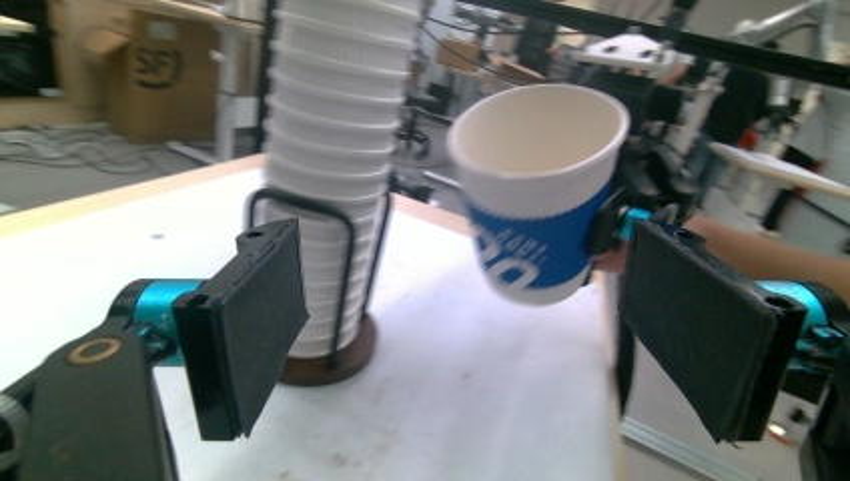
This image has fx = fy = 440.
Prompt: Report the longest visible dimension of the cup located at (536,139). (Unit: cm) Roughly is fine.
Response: It measures roughly 10 cm.

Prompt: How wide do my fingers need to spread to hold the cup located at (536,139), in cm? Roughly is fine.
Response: Somewhere near 6 cm.

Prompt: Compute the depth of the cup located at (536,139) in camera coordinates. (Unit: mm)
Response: Maybe 216 mm.

